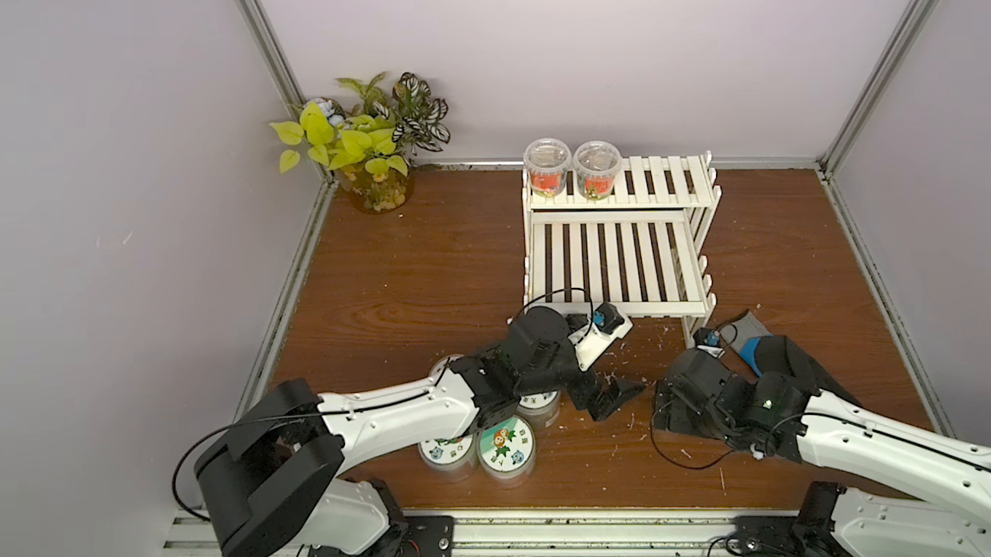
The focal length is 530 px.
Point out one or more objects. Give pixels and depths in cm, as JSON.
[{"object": "clear container red seeds", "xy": [548, 160], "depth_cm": 76.8}, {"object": "black blue garden glove", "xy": [776, 356], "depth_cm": 92.3}, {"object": "green potted plant", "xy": [370, 143], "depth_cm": 97.8}]
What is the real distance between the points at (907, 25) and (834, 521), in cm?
84.6
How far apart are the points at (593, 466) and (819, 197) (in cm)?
78.6
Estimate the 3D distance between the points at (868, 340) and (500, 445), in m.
0.686
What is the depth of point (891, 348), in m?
0.950
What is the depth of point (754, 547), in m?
0.742
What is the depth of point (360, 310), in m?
1.004
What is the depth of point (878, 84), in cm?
105.9
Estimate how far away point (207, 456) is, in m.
0.457
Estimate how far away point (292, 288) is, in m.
1.089
